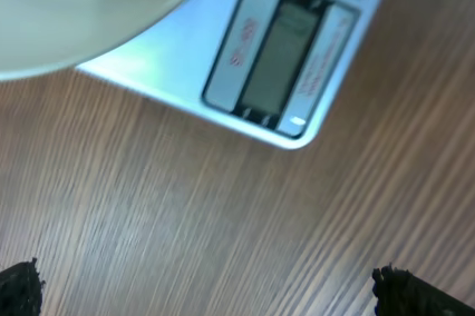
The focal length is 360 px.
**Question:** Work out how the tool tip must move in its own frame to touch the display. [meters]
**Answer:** right: 0.025, up: 0.026 and forward: 0.102

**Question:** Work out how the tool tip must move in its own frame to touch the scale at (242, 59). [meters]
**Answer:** right: 0.012, up: 0.039 and forward: 0.102

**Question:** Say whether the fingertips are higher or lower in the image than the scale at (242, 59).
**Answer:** lower

